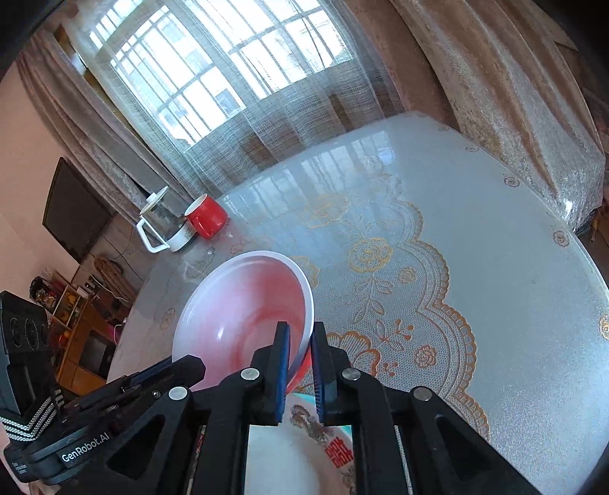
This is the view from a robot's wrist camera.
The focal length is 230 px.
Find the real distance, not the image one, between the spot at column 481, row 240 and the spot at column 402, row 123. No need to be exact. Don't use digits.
seventeen inches
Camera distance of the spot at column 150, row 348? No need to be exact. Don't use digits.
sixteen inches
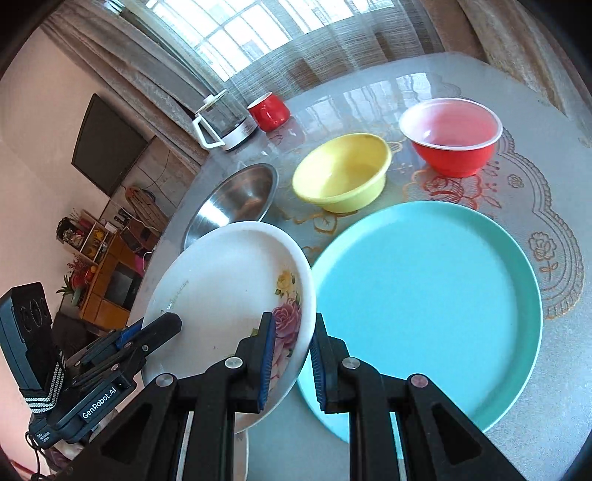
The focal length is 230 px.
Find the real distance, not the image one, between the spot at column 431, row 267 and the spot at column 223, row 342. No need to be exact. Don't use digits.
seven inches
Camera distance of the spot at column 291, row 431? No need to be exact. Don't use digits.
six inches
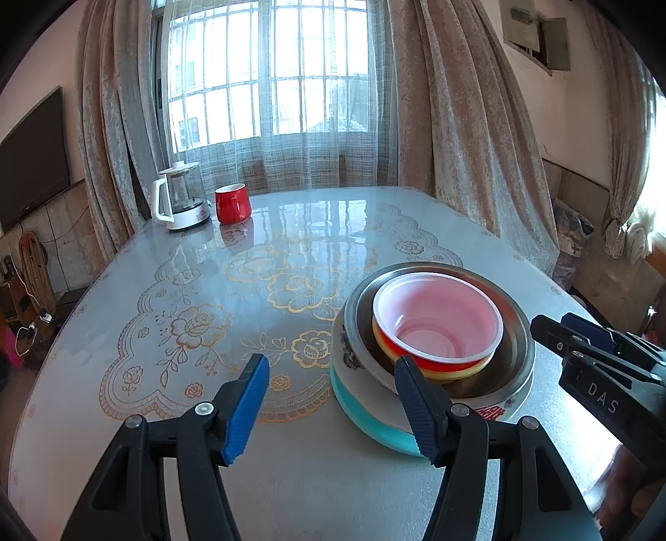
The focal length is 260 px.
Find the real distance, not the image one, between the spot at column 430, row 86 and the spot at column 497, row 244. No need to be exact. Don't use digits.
twenty-nine inches
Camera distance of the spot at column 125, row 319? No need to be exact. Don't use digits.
twelve inches
